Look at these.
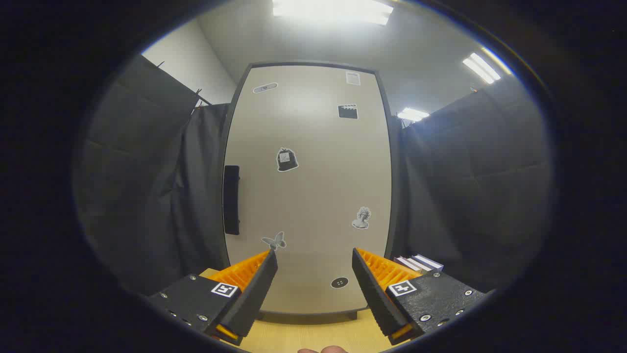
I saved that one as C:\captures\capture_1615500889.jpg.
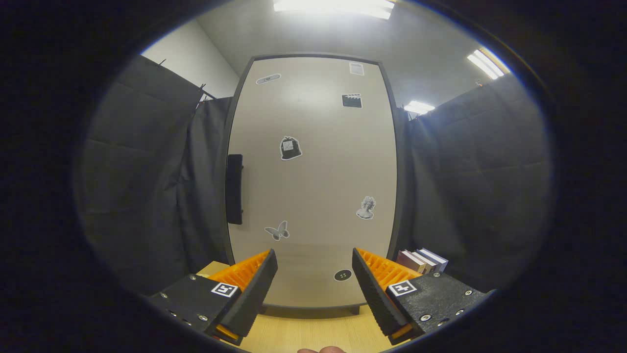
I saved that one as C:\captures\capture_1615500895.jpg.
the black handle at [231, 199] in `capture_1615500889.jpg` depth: 0.259 metres
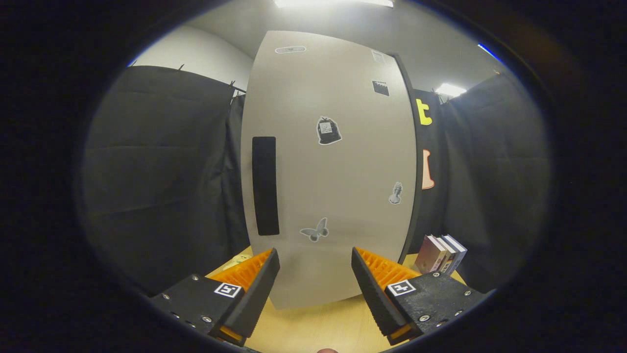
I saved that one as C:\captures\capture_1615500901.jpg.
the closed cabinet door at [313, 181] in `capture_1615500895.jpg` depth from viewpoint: 0.285 metres
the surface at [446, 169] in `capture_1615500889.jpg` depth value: 0.746 metres
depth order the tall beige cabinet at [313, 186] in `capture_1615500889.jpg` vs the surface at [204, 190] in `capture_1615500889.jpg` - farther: The surface at [204, 190] in `capture_1615500889.jpg`
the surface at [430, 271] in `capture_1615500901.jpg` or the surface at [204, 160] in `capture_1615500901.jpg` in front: The surface at [430, 271] in `capture_1615500901.jpg`
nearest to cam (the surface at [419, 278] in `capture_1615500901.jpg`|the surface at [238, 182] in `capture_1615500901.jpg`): The surface at [419, 278] in `capture_1615500901.jpg`
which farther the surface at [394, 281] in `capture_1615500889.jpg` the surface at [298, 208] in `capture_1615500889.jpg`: The surface at [298, 208] in `capture_1615500889.jpg`
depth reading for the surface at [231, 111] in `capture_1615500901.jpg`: 1.021 metres
